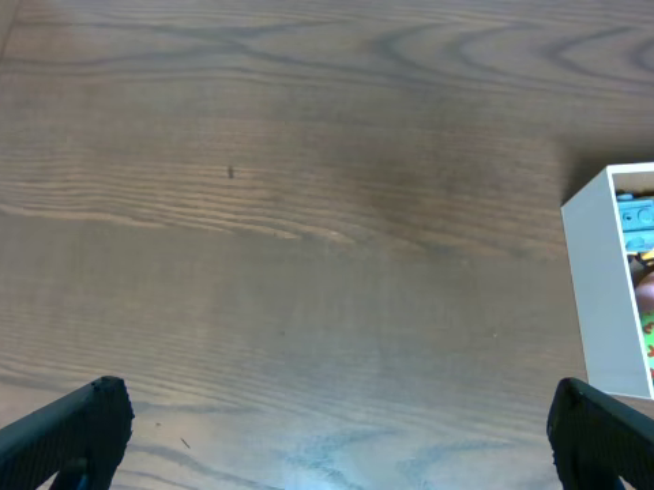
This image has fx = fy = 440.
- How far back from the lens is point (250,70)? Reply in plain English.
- The range from the camera to point (250,70) is 0.554 meters.
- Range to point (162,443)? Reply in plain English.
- Point (162,443) lies at roughly 0.450 meters from the camera.
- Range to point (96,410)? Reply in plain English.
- Relative to the camera, point (96,410) sits at a depth of 0.085 meters.
